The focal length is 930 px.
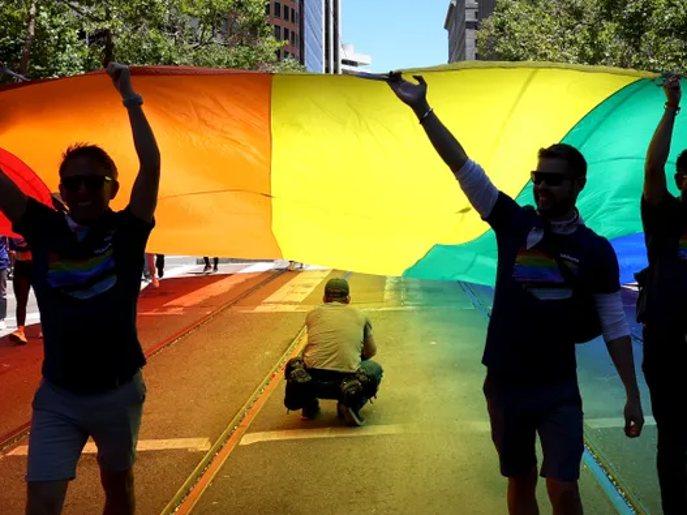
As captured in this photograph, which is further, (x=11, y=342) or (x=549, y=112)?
(x=11, y=342)

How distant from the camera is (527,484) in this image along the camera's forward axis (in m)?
3.83

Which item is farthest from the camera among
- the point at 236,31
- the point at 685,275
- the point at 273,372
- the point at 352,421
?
the point at 236,31

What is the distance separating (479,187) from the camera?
367cm

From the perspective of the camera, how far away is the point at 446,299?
17.7m

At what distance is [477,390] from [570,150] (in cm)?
531

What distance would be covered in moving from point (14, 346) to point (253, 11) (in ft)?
125

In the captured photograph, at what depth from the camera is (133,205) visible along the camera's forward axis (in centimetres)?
367

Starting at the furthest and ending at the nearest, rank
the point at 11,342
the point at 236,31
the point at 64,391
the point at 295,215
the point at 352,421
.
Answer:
the point at 236,31, the point at 11,342, the point at 352,421, the point at 295,215, the point at 64,391

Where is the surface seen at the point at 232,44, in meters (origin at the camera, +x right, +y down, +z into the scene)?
(-6.00, -11.49, 50.60)

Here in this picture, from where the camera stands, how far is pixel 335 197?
16.6 feet

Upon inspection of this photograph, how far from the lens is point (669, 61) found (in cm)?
3157

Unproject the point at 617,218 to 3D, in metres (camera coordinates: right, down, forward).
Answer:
(1.55, -0.22, 5.31)

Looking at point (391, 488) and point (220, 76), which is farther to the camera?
point (391, 488)

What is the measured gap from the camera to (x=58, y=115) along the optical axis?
15.6 ft

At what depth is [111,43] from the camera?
169 inches

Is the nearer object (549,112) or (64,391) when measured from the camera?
(64,391)

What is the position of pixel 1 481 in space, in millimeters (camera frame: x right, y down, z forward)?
(-2221, 1458, 6075)

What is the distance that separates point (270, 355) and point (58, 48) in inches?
560

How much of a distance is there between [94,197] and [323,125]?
60.5 inches

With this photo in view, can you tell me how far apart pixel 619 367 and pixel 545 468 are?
51 centimetres

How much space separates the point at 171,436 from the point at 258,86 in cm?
353

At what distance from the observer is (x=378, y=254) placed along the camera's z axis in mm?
5195
